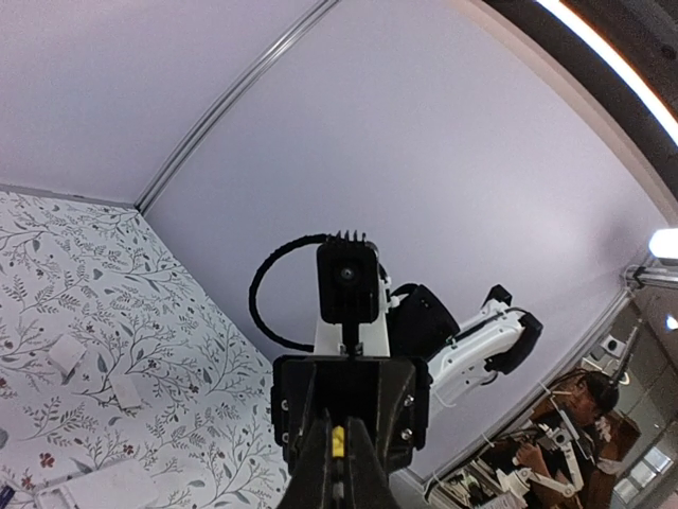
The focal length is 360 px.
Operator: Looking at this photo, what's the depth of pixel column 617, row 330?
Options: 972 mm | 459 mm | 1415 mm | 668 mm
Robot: 668 mm
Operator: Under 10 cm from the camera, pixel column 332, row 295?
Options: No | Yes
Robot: No
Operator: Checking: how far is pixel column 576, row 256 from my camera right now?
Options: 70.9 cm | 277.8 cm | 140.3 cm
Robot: 70.9 cm
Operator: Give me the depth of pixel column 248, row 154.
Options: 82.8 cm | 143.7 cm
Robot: 82.8 cm
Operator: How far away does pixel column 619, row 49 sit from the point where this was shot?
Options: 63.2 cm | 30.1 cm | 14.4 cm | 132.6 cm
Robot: 132.6 cm
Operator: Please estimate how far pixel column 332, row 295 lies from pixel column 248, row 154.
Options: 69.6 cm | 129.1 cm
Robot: 69.6 cm
